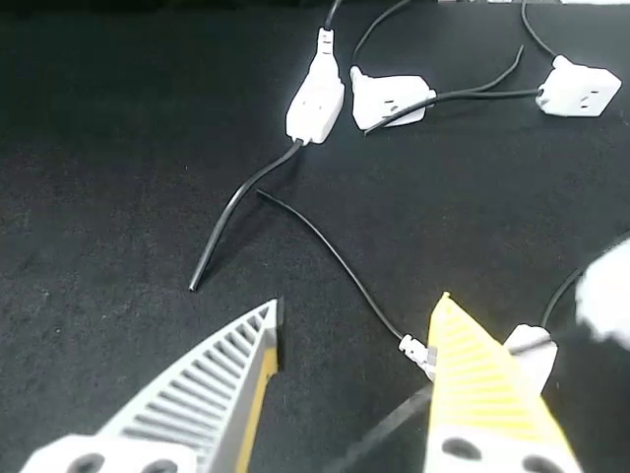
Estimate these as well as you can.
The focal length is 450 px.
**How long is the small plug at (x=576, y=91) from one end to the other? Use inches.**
1.9 inches.

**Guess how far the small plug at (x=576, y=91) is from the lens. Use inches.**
Maybe 12.1 inches.

